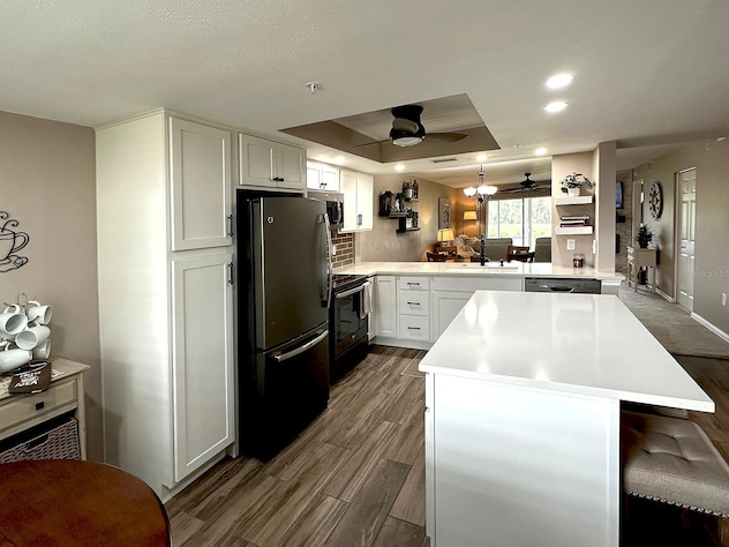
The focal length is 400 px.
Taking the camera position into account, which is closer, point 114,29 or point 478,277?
point 114,29

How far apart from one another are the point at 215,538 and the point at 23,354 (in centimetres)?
126

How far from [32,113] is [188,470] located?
2062 mm

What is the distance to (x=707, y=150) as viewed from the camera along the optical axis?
4.98 meters

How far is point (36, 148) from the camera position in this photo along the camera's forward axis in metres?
2.13

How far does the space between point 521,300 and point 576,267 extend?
2013 mm

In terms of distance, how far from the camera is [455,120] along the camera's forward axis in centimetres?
369

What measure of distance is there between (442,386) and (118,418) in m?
2.02

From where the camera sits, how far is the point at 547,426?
133 cm

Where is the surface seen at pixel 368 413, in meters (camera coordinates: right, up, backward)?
(0.03, -1.07, -3.07)

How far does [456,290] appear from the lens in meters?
4.24

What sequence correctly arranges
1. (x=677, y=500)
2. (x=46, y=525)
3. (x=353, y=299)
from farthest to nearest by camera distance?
1. (x=353, y=299)
2. (x=677, y=500)
3. (x=46, y=525)

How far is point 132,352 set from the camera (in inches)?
91.0

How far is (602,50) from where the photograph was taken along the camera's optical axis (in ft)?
5.43

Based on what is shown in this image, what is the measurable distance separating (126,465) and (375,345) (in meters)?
2.84

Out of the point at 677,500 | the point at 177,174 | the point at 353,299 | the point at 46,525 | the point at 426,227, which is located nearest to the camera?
the point at 46,525

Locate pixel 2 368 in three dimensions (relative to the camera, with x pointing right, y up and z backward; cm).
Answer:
(-169, -44, -187)

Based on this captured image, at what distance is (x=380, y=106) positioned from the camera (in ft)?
7.36

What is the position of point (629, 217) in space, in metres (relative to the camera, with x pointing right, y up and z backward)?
(5.84, 1.23, -8.88)

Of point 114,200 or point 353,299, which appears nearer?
point 114,200

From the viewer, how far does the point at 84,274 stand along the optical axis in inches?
93.5

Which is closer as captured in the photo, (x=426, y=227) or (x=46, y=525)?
(x=46, y=525)

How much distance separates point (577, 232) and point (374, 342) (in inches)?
98.6
